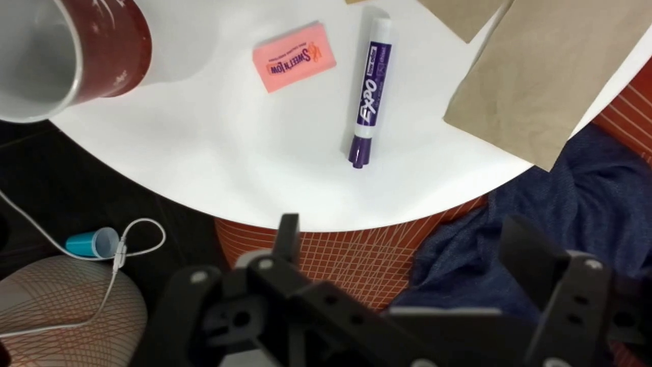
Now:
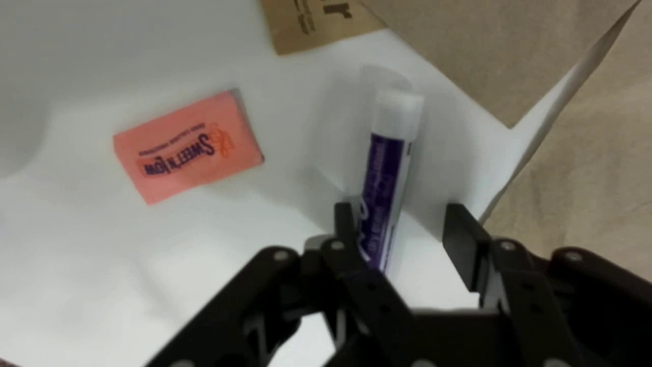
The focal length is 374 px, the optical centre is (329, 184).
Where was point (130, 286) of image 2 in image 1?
[254, 144]
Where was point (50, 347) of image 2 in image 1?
[201, 187]
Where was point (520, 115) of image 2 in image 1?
[472, 36]
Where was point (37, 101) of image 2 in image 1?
[214, 31]
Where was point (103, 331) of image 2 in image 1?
[234, 175]
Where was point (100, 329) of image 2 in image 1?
[233, 173]
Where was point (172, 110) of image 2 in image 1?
[288, 35]
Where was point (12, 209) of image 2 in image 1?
[191, 97]
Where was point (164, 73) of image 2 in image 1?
[286, 14]
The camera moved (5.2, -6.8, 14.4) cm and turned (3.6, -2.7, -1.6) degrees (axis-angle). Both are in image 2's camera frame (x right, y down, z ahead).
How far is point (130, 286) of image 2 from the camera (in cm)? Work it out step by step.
Same point in image 1: (254, 144)
Lens distortion: small
Corrected for the turn = (254, 144) rotated by (-3.6, 2.7, 1.6) degrees = (273, 166)
Parallax in x = 273 - 130 = 143 px
Pixels from centre = 273 - 329 = -56 px
Depth = (focal length * move right - pixels from centre * move ahead) / parallax = (374 * 5.2 - (-56) * 14.4) / 143 = (1944.8 - (-806.4)) / 143 = 2751.2 / 143 = 19.2 cm
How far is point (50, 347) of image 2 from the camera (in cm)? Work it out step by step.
Same point in image 1: (201, 187)
Lens distortion: small
Corrected for the turn = (201, 187) rotated by (-3.6, 2.7, 1.6) degrees = (220, 207)
Parallax in x = 220 - 50 = 170 px
Pixels from centre = 220 - 329 = -109 px
Depth = (focal length * move right - pixels from centre * move ahead) / parallax = (374 * 5.2 - (-109) * 14.4) / 170 = (1944.8 - (-1569.6)) / 170 = 3514.4 / 170 = 20.7 cm
